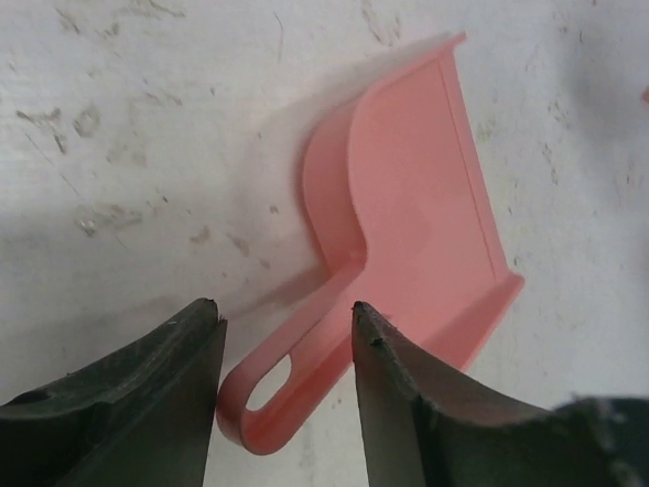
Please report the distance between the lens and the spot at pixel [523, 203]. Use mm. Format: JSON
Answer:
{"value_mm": 298}
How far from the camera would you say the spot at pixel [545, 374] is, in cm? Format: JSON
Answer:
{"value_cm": 33}
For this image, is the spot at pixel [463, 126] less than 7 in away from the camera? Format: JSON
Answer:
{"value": false}
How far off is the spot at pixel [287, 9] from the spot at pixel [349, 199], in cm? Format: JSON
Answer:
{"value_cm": 8}
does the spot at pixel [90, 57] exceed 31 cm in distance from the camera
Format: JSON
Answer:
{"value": false}
